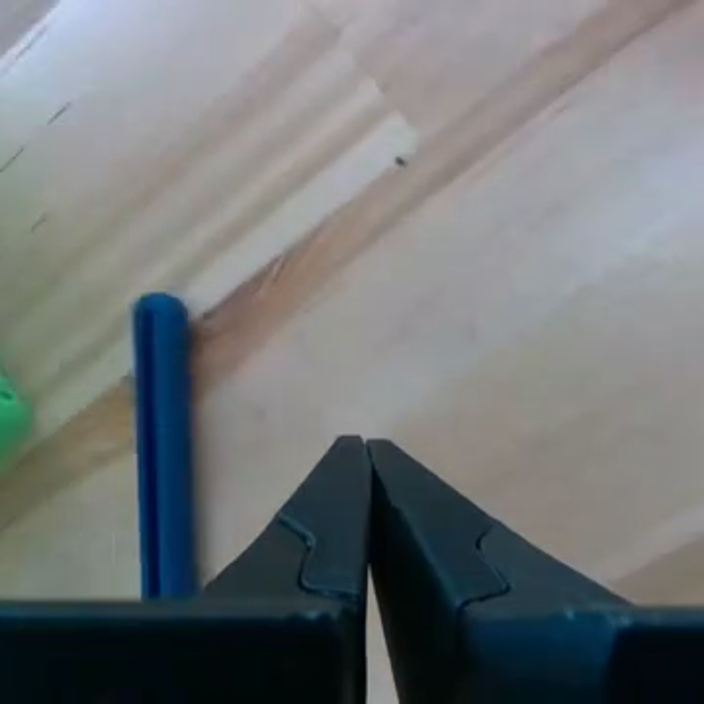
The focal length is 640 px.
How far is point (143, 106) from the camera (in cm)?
15.0
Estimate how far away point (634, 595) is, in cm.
12.4
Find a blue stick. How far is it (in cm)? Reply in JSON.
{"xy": [161, 440], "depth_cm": 14.3}
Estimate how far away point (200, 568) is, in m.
0.147
